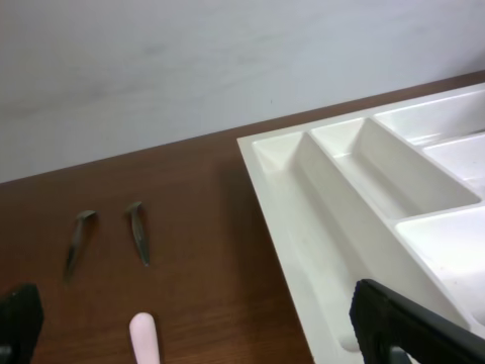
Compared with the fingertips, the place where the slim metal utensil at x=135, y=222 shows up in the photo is higher.
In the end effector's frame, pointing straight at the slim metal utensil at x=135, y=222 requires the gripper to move down.
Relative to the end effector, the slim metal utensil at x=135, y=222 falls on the left.
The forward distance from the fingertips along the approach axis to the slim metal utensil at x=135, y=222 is 28.9 centimeters.
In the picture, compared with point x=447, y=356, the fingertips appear higher.
